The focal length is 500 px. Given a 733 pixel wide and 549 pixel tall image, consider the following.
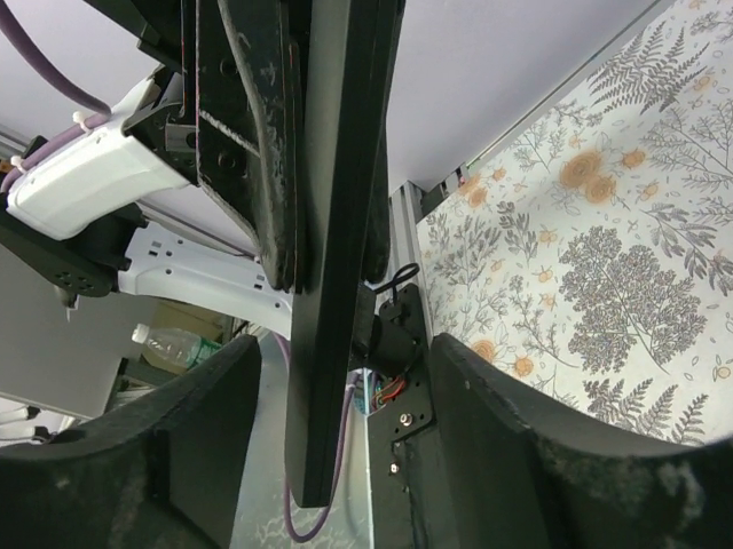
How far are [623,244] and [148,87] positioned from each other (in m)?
0.40

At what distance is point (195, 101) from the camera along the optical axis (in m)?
0.17

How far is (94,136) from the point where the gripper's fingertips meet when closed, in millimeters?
280

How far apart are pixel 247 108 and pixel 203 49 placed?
0.02 m

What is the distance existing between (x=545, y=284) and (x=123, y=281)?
15.95 inches

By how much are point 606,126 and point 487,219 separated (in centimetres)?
15.7

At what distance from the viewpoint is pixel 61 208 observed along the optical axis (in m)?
0.38

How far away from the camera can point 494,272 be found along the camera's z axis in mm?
553

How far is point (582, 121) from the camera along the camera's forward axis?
1.796ft

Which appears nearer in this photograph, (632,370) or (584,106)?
(632,370)

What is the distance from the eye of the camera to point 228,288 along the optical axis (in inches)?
18.94

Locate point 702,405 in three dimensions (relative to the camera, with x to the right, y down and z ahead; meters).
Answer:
(0.227, 0.089, 0.340)

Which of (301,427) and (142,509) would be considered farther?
(301,427)

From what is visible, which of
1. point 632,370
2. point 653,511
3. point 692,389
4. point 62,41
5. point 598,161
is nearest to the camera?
point 653,511

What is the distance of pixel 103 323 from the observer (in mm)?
2172

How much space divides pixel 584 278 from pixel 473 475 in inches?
15.79

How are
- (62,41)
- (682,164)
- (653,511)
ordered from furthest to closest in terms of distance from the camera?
(62,41) > (682,164) > (653,511)

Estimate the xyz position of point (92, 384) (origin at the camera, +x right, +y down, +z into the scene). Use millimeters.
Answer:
(-1181, 476, 2068)

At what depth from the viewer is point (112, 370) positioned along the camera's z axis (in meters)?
2.14

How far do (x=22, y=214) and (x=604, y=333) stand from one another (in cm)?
48.5

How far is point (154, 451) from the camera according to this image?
69 mm

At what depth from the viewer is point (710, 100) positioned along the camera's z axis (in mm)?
435

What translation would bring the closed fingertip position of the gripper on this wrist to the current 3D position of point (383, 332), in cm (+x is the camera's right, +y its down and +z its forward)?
(2.5, 4.6, 41.5)

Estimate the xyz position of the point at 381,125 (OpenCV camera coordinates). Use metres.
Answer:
(0.003, -0.029, 0.097)

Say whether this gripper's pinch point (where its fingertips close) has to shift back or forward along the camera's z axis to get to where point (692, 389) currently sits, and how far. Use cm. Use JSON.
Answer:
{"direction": "forward", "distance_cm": 20.0}

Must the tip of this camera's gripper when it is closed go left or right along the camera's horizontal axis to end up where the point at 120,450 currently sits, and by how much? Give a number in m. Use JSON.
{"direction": "left", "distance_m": 0.025}

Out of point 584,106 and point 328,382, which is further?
point 584,106
